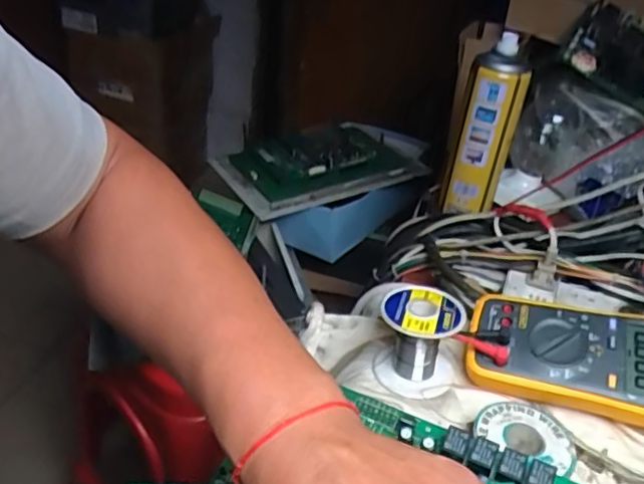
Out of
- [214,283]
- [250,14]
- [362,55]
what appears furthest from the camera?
[250,14]

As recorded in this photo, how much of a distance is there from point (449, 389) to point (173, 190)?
0.27 m

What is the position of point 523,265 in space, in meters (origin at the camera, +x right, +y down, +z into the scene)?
(0.203, 0.024, 0.623)

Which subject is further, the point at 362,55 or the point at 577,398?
the point at 362,55

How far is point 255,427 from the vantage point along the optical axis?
268 millimetres

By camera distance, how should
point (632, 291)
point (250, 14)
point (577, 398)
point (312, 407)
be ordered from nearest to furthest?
1. point (312, 407)
2. point (577, 398)
3. point (632, 291)
4. point (250, 14)

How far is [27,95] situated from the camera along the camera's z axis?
31.3cm

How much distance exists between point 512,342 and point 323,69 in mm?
833

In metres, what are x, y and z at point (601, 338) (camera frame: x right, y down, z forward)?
(0.219, 0.076, 0.483)

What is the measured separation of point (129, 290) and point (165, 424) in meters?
0.49

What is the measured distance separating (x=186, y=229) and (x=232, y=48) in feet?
5.14

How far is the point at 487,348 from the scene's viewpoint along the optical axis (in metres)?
0.48

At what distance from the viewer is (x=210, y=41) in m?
1.76

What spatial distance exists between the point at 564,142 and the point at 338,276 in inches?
16.50

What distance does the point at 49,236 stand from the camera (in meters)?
0.37

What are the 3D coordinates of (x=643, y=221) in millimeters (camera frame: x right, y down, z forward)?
(328, -21, 629)

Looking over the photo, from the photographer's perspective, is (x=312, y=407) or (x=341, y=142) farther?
(x=341, y=142)

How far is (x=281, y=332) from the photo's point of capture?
314 millimetres

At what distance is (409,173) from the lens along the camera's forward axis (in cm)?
95.7

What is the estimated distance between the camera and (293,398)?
277 millimetres

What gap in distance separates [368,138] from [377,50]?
0.24 metres

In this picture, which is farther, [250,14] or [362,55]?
[250,14]

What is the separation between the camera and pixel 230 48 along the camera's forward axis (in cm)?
179.7
